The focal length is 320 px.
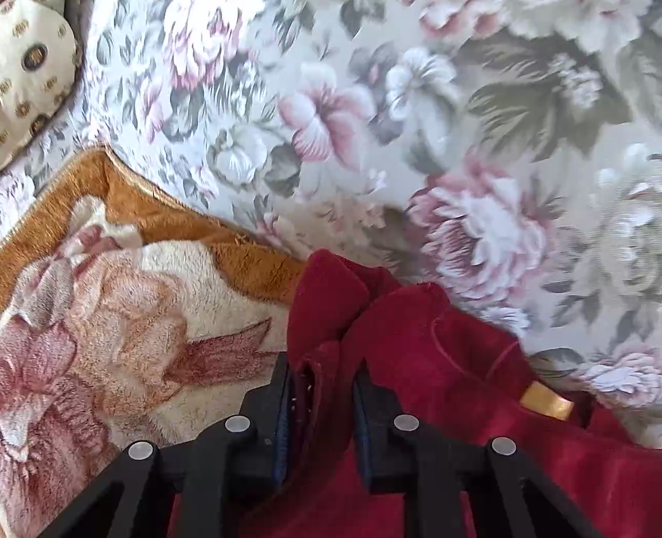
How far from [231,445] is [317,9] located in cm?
21.6

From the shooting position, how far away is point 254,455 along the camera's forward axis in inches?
2.59

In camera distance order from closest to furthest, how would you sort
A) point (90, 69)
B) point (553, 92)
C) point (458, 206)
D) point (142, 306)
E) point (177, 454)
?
1. point (177, 454)
2. point (553, 92)
3. point (458, 206)
4. point (142, 306)
5. point (90, 69)

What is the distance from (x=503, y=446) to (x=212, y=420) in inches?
7.22

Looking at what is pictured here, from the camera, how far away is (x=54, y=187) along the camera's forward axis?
29.3 cm

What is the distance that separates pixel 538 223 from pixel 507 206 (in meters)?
0.019

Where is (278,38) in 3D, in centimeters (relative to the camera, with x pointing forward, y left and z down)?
(16.5, 3.2, -15.0)

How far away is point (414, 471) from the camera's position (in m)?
0.060

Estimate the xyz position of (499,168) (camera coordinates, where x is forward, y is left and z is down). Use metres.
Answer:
(0.136, -0.083, -0.050)

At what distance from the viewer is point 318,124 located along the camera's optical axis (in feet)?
0.585

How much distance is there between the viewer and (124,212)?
33.0 centimetres

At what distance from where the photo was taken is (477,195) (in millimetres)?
148

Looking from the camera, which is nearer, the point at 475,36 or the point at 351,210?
the point at 475,36

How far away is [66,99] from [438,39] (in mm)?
481

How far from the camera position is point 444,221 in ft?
0.543

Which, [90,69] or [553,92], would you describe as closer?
[553,92]

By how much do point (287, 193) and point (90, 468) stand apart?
0.859 feet

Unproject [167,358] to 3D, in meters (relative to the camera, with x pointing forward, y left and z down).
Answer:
(0.211, 0.122, 0.067)

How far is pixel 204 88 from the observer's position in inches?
8.20

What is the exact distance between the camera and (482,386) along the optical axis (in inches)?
6.22

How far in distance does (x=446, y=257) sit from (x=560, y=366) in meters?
0.112

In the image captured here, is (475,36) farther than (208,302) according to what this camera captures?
No

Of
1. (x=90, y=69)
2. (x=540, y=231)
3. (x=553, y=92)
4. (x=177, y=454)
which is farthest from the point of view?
(x=90, y=69)
